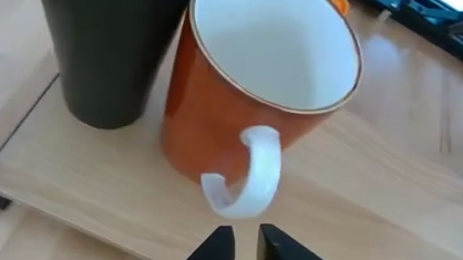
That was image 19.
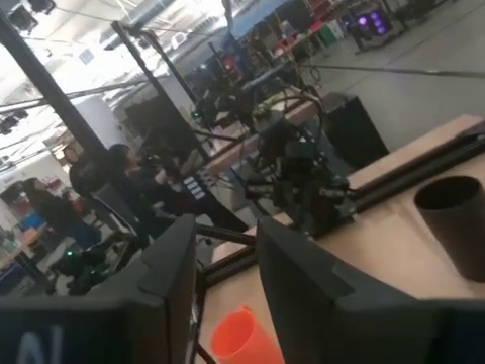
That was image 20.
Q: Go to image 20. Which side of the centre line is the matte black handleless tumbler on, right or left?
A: right
